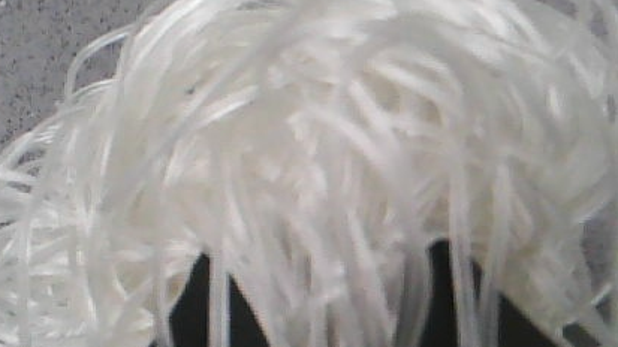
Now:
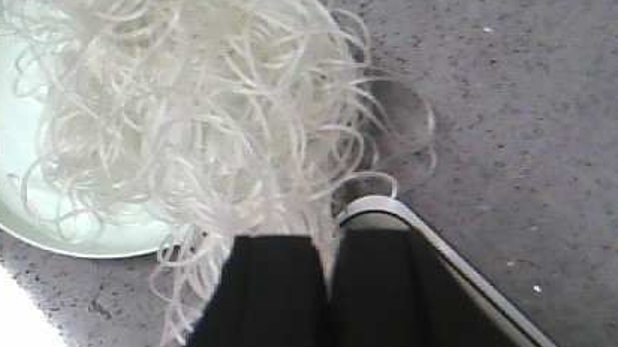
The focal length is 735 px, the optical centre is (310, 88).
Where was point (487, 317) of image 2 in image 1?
on the gripper
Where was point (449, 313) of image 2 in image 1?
on the gripper
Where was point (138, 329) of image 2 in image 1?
out of view
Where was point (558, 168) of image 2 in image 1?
out of view
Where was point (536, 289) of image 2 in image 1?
out of view
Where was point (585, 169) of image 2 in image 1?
out of view
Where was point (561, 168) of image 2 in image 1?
out of view
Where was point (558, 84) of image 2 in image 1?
out of view
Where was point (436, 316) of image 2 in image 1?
on the gripper
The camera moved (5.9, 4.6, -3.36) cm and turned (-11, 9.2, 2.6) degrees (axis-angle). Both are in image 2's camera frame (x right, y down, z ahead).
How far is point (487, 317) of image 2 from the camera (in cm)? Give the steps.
In image 1: it moves with the camera, so can't triangulate
Depth by eye ≈ 8.5 cm
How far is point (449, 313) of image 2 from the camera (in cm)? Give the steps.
In image 1: it moves with the camera, so can't triangulate
Depth by eye ≈ 8.7 cm
